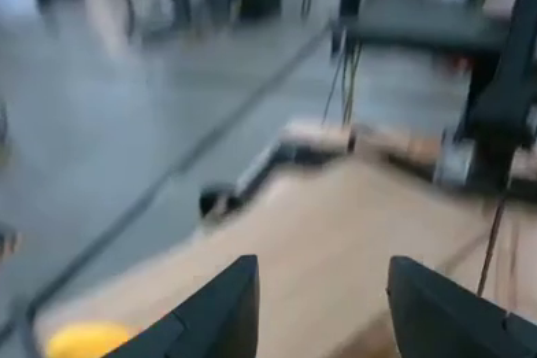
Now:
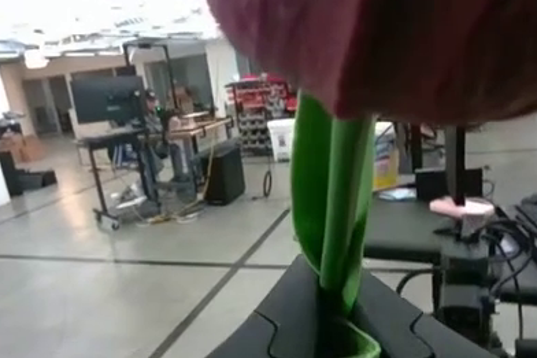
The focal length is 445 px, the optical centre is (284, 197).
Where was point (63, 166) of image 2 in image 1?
out of view
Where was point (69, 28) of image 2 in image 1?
out of view
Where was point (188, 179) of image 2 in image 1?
out of view
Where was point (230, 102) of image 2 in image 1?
out of view
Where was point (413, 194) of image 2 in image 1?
out of view
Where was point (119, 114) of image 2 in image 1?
out of view
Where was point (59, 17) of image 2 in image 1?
out of view
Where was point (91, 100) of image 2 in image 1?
out of view
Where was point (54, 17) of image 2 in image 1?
out of view
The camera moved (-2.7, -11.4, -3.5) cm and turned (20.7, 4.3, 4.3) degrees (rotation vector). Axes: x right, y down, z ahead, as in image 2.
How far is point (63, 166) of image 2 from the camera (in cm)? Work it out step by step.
Same point in image 1: out of view, so can't triangulate
Depth by eye ≈ 573.8 cm
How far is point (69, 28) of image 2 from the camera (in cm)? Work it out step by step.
Same point in image 1: out of view, so can't triangulate
Depth by eye ≈ 524.1 cm
